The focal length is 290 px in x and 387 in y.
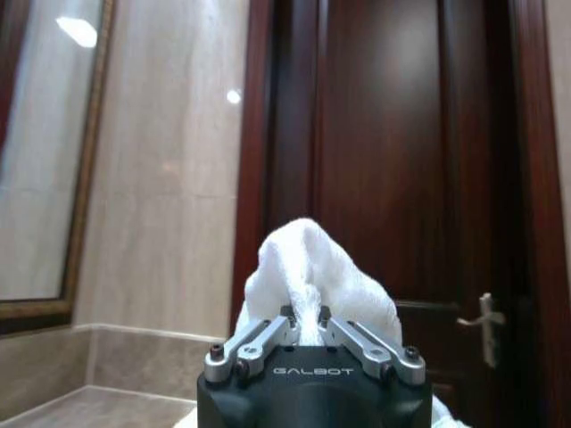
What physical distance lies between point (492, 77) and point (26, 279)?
56.37 inches

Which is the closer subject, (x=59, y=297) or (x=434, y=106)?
(x=59, y=297)

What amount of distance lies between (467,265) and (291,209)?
20.16 inches

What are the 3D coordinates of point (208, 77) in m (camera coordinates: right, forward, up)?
(-0.249, 0.896, 0.323)

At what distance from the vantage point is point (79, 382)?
2.423ft

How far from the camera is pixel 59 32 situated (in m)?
0.96

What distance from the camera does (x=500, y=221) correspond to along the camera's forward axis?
81.0 cm

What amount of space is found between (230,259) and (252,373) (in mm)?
679

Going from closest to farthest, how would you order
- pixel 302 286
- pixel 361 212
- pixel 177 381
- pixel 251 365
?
pixel 251 365, pixel 302 286, pixel 177 381, pixel 361 212

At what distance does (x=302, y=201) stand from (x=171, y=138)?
0.42 meters

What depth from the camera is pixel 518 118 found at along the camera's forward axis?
77.9cm

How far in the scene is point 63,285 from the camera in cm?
68.7

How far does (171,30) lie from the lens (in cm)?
93.3

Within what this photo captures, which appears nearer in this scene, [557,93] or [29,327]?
[29,327]

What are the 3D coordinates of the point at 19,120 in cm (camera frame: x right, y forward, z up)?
(-85.2, 92.0, 22.8)

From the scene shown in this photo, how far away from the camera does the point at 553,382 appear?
2.163 ft

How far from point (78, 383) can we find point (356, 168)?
2.845 ft

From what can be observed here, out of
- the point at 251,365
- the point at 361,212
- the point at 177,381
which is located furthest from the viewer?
the point at 361,212

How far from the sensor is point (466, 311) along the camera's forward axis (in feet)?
2.62

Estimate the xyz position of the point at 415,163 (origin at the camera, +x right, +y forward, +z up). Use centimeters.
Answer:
(37.7, 87.4, 12.1)

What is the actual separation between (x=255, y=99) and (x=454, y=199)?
2.009 feet

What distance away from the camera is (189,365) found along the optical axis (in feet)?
2.45
